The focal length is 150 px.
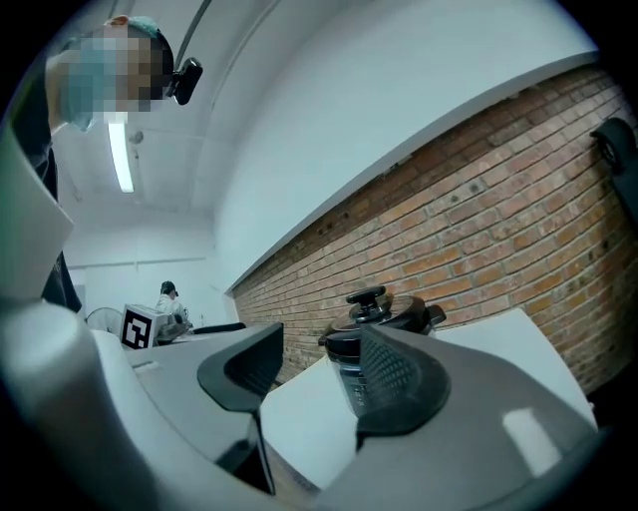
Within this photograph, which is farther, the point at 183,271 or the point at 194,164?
the point at 183,271

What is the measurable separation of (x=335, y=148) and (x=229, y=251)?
1.770 metres

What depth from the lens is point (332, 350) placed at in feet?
0.859

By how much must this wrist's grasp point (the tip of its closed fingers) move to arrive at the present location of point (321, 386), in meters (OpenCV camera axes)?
(0.008, 0.419, 0.322)

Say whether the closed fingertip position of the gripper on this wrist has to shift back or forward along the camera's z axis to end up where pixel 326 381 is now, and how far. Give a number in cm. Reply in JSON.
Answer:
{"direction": "forward", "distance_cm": 34.2}

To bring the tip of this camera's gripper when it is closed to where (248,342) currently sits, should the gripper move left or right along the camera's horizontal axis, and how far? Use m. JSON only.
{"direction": "left", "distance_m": 0.029}

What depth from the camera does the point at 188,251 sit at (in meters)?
2.223

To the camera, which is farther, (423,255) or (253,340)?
(423,255)

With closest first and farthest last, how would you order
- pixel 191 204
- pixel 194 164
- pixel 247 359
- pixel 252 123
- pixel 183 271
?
pixel 247 359 < pixel 252 123 < pixel 194 164 < pixel 183 271 < pixel 191 204

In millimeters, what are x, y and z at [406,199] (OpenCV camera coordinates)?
(342, -216, 543)

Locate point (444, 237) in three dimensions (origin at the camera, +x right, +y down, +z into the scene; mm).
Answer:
(444, -57, 456)

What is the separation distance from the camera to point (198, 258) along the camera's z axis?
2293 millimetres

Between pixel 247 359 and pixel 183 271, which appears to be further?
pixel 183 271

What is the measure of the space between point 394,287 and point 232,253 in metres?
1.757

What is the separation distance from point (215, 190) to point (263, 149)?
6.354 feet

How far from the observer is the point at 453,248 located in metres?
0.436

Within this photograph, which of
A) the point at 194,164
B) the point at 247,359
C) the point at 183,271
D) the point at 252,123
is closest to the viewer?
the point at 247,359

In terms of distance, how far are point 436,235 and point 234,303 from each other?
9.445ft

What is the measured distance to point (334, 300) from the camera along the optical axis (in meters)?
0.826

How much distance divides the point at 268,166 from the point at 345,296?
1028mm

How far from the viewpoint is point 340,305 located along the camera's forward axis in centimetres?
80.1

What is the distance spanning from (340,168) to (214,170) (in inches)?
94.34

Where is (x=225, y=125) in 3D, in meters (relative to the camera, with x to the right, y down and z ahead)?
(-1.179, -1.574, 1.341)

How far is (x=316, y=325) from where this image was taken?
940 mm

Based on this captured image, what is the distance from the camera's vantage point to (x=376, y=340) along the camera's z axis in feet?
0.263

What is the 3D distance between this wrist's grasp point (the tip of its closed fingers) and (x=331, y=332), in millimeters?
218

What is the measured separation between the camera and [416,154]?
48.7 centimetres
